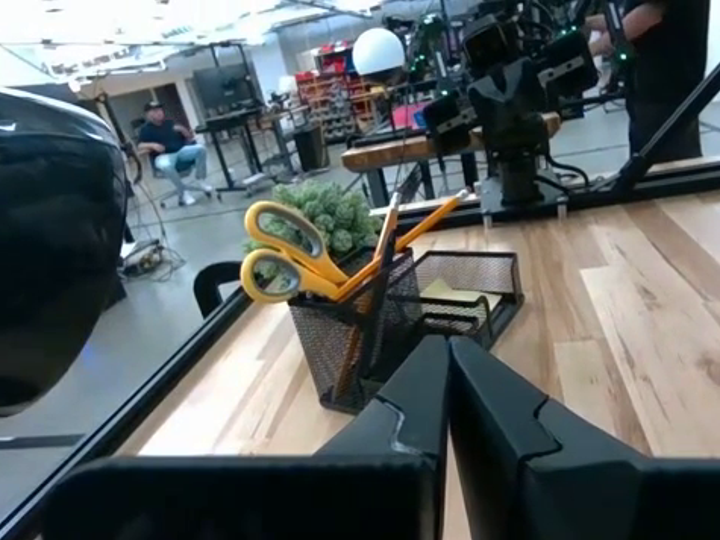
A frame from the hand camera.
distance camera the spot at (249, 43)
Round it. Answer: 459 cm
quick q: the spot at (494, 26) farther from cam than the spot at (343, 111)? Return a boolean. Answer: false
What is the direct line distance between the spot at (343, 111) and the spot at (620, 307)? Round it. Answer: 464 cm
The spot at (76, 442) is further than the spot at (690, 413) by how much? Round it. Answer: 186 cm
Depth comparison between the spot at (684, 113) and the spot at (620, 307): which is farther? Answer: the spot at (684, 113)
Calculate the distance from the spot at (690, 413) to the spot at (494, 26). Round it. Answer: 43 cm
